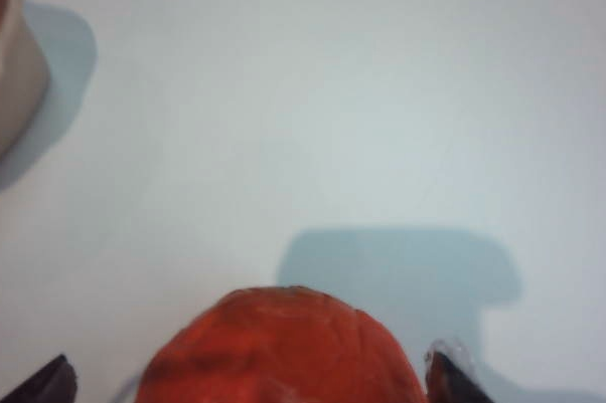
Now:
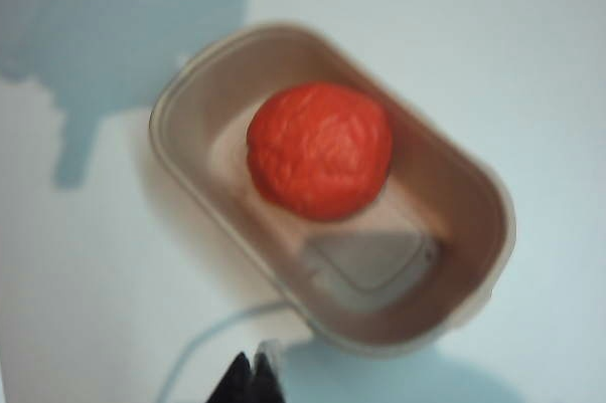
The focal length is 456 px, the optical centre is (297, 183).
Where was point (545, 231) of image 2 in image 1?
[152, 27]
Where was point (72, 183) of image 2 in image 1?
out of view
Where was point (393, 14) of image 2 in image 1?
out of view
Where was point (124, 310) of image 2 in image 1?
out of view
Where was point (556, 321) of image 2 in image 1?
[175, 100]
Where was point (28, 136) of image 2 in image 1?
out of view
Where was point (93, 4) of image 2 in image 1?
out of view
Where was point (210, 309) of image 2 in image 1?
out of view
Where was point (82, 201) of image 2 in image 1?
out of view
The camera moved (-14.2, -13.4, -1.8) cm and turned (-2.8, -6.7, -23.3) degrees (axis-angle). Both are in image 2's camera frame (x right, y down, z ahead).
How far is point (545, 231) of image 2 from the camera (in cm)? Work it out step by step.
Same point in image 1: (152, 27)
Lens distortion: small
Corrected for the turn = (152, 27) rotated by (2.8, 6.7, 23.3) degrees = (282, -28)
Parallax in x = 282 − 545 = -263 px
Pixels from centre = 282 − 297 = -15 px
Depth = (focal length × move right − pixels from centre × move ahead) / parallax = (456 × (-14.2) − (-15) × (-1.8)) / (-263) = (-6475.2 − 27) / (-263) = -6502.2 / (-263) = 24.7 cm
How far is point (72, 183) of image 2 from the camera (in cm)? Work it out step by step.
Same point in image 1: out of view, so can't triangulate
Depth by eye ≈ 28.8 cm
